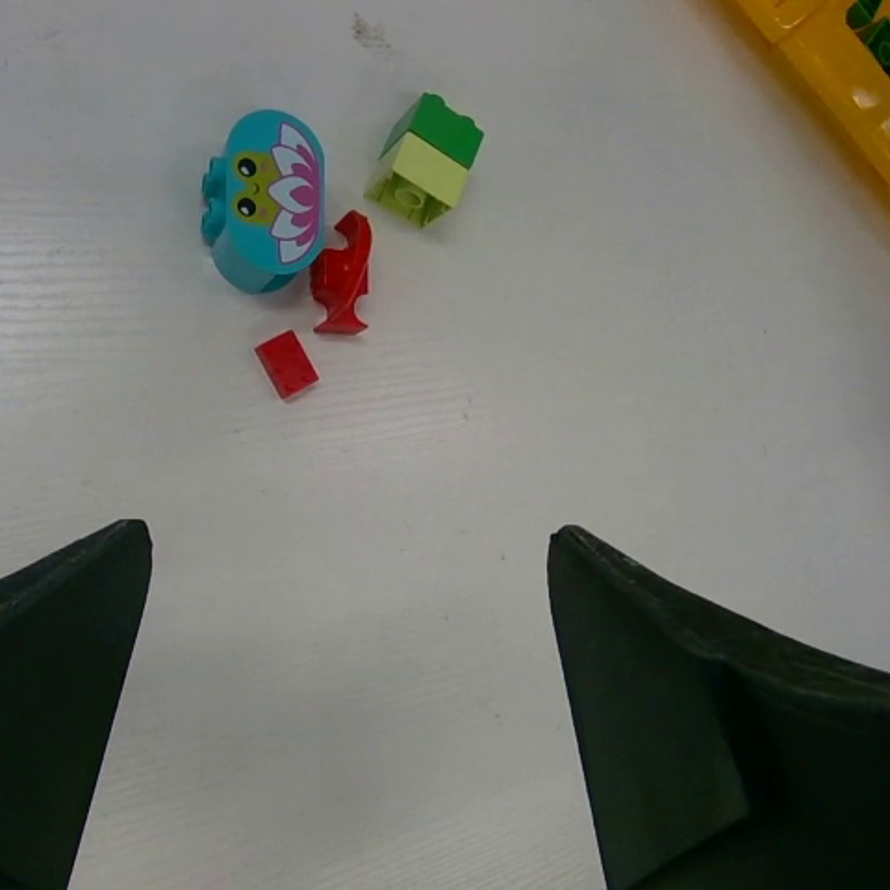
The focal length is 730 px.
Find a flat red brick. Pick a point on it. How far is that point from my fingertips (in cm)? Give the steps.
Where the fingertips would meet: pixel (344, 539), depth ≈ 14.9 cm
Flat red brick: pixel (286, 362), depth ≈ 29.4 cm
Ahead = object depth − fingertip depth = 29.4 − 14.9 = 14.5 cm
Right of the fingertips ≈ -2.9 cm
Down from the fingertips ≈ -5.5 cm
Distance = √(ahead² + right² + down²) = √(14.5² + (-2.9)² + (-5.5)²) = 15.8 cm
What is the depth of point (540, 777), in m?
0.341
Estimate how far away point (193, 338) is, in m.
0.287
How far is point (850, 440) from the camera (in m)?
0.434
